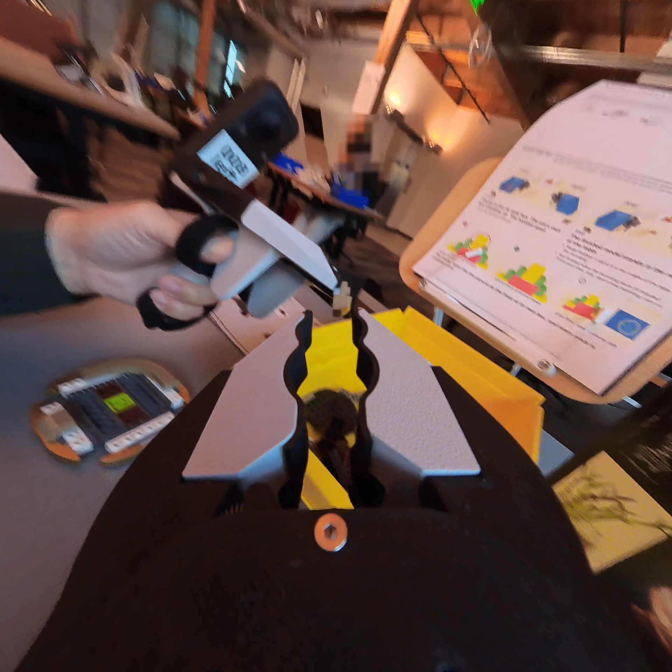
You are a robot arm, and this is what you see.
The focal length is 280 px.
* **the point at (195, 453) camera depth:** 0.068 meters.
* **farther from camera (the point at (189, 375) vs the point at (555, 22)):** The point at (555, 22).
* **distance camera to the point at (244, 385):** 0.088 meters.
* **the point at (263, 225) depth (from camera):** 0.151 meters.
